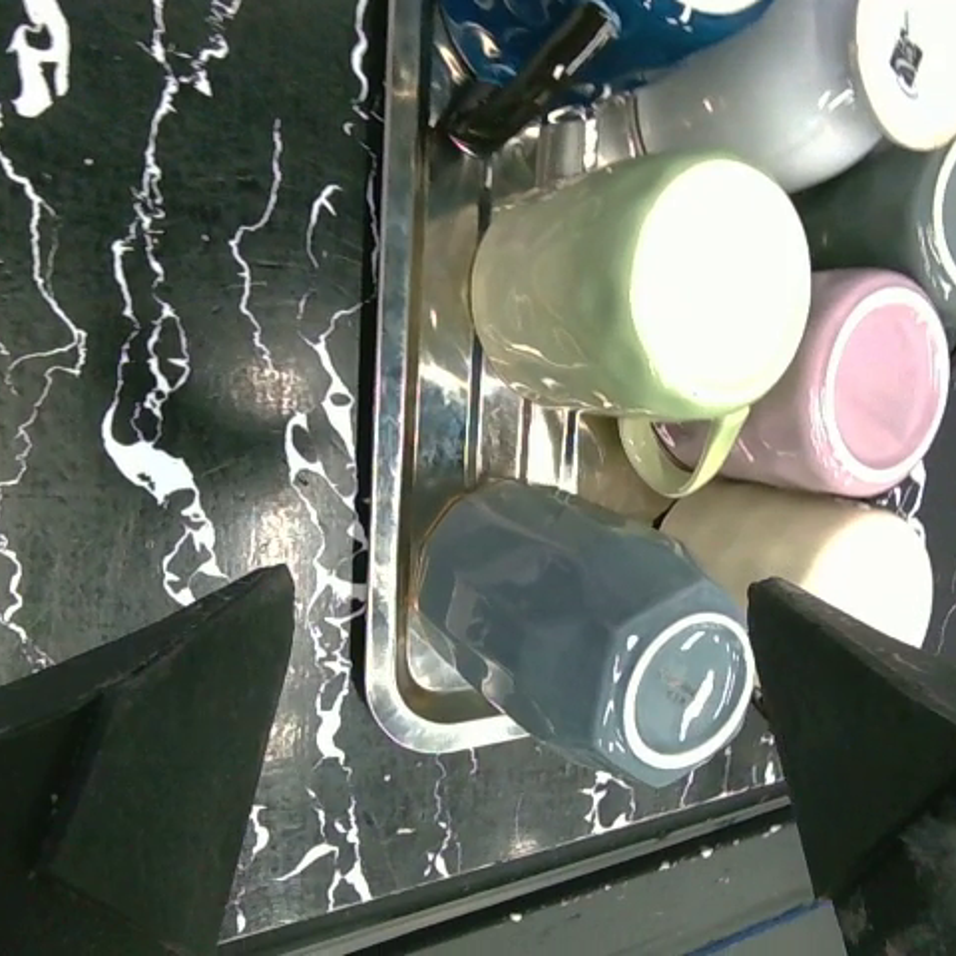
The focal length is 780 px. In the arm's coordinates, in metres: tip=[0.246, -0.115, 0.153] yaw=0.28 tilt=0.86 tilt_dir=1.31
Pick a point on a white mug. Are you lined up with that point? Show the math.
White mug: pixel (831, 78)
Spot straight below the gripper: (321, 482)
Gap right in the picture ≈ 0.148 m
Gap up in the picture ≈ 0.136 m
Picture right, in the arm's axes = (cos(yaw), sin(yaw)) = (cos(0.28), sin(0.28)) = (0.961, 0.276)
Picture up, in the arm's axes = (-sin(yaw), cos(yaw)) = (-0.276, 0.961)
Move = gap right × picture right + gap up × picture up = 0.148 × (0.961, 0.276) + 0.136 × (-0.276, 0.961) = (0.105, 0.172) m
Goal = tip + move = (0.246, -0.115) + (0.105, 0.172) = (0.351, 0.057) m
Distance to move = √(0.105² + 0.172²) = 0.202 m
Lined up (within 0.02 m)? 0.202 ≥ 0.02, so no
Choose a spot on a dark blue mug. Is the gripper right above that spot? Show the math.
Dark blue mug: pixel (498, 34)
Spot straight below the gripper: (321, 482)
Gap right in the picture ≈ 0.055 m
Gap up in the picture ≈ 0.149 m
Picture right, in the arm's axes = (cos(yaw), sin(yaw)) = (cos(0.28), sin(0.28)) = (0.961, 0.276)
Picture up, in the arm's axes = (-sin(yaw), cos(yaw)) = (-0.276, 0.961)
Move = gap right × picture right + gap up × picture up = 0.055 × (0.961, 0.276) + 0.149 × (-0.276, 0.961) = (0.012, 0.158) m
Goal = tip + move = (0.246, -0.115) + (0.012, 0.158) = (0.258, 0.043) m
Distance to move = √(0.012² + 0.158²) = 0.158 m
Lined up (within 0.02 m)? 0.158 ≥ 0.02, so no
